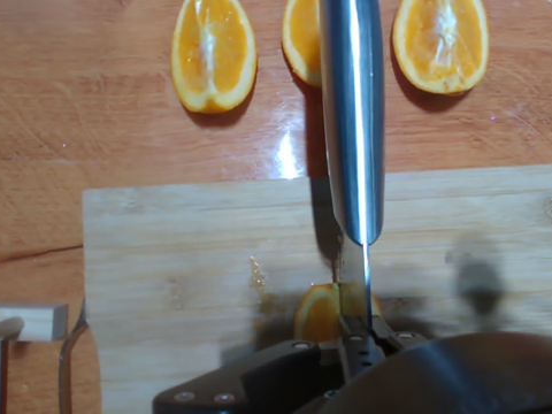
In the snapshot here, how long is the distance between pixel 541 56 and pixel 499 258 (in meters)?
0.13

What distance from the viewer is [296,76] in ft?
1.07

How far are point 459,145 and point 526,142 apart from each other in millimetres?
41

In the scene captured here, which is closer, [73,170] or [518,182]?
[518,182]

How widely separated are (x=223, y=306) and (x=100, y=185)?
0.11 meters

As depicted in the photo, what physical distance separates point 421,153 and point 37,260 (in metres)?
0.25

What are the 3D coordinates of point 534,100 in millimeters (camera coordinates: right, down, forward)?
(159, -66, 324)

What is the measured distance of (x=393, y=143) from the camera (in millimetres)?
323

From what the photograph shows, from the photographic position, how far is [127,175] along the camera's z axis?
32.5cm

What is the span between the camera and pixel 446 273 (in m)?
0.30

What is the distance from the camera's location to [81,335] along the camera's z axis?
0.32m

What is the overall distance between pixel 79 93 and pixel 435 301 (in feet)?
0.82

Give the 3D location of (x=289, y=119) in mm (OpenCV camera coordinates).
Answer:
(8, -55, 325)

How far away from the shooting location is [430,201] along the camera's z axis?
0.30m

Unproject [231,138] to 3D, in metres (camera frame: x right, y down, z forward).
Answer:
(-0.028, -0.043, 0.326)

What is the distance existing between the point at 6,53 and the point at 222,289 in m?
0.20

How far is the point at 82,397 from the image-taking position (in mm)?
318

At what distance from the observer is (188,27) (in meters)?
0.30

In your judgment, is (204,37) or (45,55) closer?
(204,37)

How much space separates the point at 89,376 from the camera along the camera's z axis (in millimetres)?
318

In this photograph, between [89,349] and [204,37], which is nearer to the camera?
[204,37]
